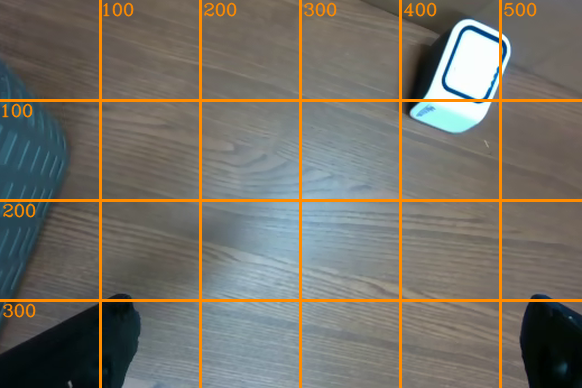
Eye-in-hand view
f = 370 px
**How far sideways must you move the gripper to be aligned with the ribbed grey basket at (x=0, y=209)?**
That's 22.8 cm left.

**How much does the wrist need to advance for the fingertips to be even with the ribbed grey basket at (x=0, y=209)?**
15.7 cm.

